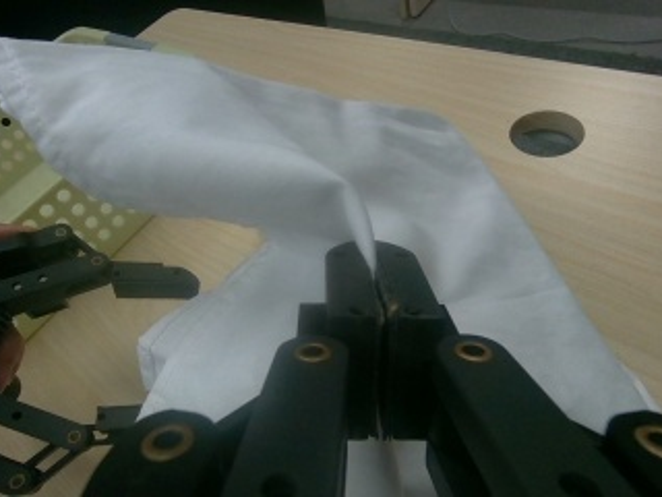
Give me the range from the camera to pixel (154, 40). No need to be exact.
The camera is 59 cm from pixel (154, 40).
Where along the depth axis is pixel (23, 96), counting from the camera? No need to be exact.
That's 16 cm.
Any idea how far pixel (23, 96) is from pixel (588, 197)? No need to be exact.
It's about 30 cm.
Estimate depth: pixel (611, 315). No need to be exact.
Pixel (611, 315) sits about 24 cm away.
Is pixel (660, 23) less than 300 cm from the camera?
yes
